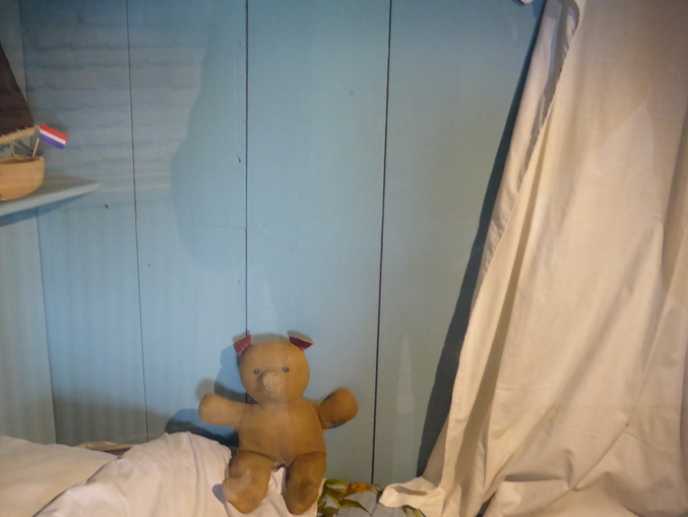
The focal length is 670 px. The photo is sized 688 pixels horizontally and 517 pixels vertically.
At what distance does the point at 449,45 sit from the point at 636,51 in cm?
26

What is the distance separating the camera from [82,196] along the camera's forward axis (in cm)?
110

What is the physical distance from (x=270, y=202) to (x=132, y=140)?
0.24 metres

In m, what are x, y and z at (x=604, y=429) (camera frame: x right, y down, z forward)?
(0.41, 0.27, 1.06)

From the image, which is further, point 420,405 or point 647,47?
point 420,405

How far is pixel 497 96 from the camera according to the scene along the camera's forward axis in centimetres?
104

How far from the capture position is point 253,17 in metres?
1.05

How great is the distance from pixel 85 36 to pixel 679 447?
1.12m

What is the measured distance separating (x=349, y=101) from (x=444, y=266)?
0.31 meters

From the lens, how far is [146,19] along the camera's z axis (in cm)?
104

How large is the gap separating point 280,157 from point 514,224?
0.39 metres

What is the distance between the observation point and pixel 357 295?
1.15 m

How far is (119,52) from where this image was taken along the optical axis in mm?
1053

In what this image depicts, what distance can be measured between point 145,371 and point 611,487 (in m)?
0.82

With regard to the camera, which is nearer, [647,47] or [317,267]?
[647,47]

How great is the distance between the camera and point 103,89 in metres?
1.06

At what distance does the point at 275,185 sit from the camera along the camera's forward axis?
1.12 meters

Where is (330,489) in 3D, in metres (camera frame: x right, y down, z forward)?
(-0.02, 0.42, 1.20)

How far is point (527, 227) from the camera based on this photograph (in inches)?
41.0

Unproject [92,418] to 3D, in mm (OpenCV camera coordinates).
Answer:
(-465, 297, 1213)
